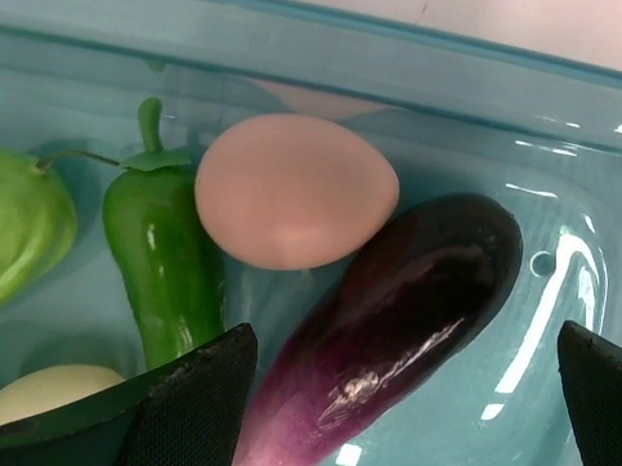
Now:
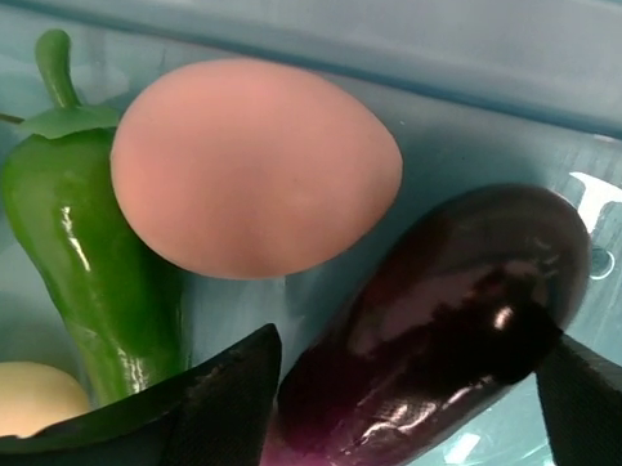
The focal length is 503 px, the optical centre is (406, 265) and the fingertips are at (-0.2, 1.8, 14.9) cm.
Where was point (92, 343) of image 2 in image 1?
[156, 330]
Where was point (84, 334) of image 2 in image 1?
[153, 322]
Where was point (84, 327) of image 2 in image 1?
[154, 316]
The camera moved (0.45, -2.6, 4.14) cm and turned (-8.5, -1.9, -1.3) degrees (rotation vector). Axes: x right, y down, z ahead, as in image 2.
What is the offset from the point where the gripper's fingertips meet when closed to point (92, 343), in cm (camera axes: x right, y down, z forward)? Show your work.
In image 1: (156, 330)
Lens distortion: small
With the camera's turn undone = (156, 330) rotated by (8.5, 1.9, 1.3) degrees = (178, 249)
Parallax in y = 249 − 343 = -94 px
Pixels from centre = 249 − 265 = -16 px
Depth = (focal length × move down − pixels from centre × move ahead) / parallax = (503 × (-2.6) − (-16) × 4.14) / (-94) = (-1307.8 − (-66.24)) / (-94) = -1241.56 / (-94) = 13.2 cm
Right of the camera = (x − centre x) × depth / focal length = (92 − 406) × 13.2 / 503 = -8.2 cm
Down from the camera = (y − centre y) × depth / focal length = (343 − 265) × 13.2 / 503 = 2.0 cm
Offset = (right, down, depth) − fingertips = (-8.2, 2.0, 13.2) − (-0.2, 1.8, 14.9) = (-8.0, 0.2, -1.7) cm
If I closed now, would that point be between the fingertips? no
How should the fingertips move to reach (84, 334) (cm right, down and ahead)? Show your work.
In image 1: (153, 322)
Lens distortion: small
With the camera's turn undone = (153, 322) rotated by (8.5, 1.9, 1.3) degrees = (174, 241)
Parallax in y = 241 − 334 = -93 px
Pixels from centre = 241 − 265 = -24 px
Depth = (focal length × move down − pixels from centre × move ahead) / parallax = (503 × (-2.6) − (-24) × 4.14) / (-93) = (-1307.8 − (-99.36)) / (-93) = -1208.44 / (-93) = 13.0 cm
Right of the camera = (x − centre x) × depth / focal length = (84 − 406) × 13.0 / 503 = -8.3 cm
Down from the camera = (y − centre y) × depth / focal length = (334 − 265) × 13.0 / 503 = 1.8 cm
Offset = (right, down, depth) − fingertips = (-8.3, 1.8, 13.0) − (-0.2, 1.8, 14.9) = (-8.1, 0.0, -1.9) cm
If I closed now, would that point be between the fingertips? no
